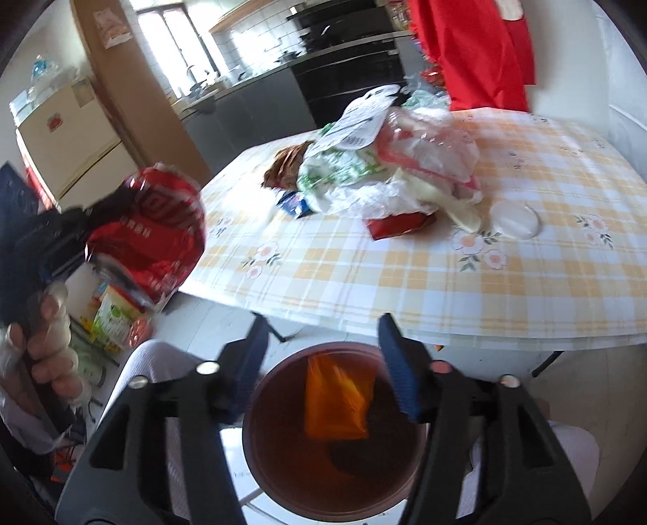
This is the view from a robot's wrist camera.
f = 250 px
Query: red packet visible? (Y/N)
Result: Y.
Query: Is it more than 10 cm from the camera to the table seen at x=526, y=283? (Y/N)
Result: Y.
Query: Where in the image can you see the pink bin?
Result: Not in the image.
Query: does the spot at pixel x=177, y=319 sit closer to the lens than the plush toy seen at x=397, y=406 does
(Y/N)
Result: Not in frame.
